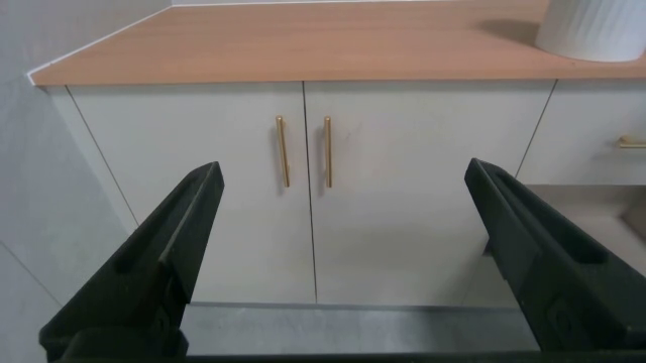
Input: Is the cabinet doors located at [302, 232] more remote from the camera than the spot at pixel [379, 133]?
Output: Yes.
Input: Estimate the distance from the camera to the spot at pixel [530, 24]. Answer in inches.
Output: About 27.7 in.
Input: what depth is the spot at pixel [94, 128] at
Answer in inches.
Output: About 23.2 in from the camera.
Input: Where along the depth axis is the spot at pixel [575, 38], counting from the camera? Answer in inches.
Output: 19.7 in from the camera.
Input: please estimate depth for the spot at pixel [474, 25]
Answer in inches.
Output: It's about 28.1 in away.
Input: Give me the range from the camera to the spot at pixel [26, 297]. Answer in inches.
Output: Somewhere near 20.7 in.
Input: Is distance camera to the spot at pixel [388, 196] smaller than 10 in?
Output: No.
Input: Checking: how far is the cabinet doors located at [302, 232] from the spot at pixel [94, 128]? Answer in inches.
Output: About 18.0 in.
